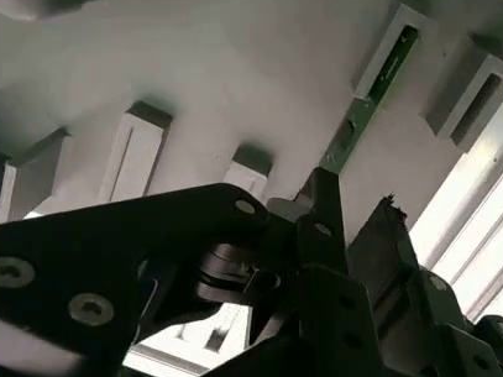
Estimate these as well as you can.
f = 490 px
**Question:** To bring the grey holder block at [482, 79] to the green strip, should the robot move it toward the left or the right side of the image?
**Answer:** left

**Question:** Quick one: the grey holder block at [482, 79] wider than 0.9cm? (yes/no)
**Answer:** yes

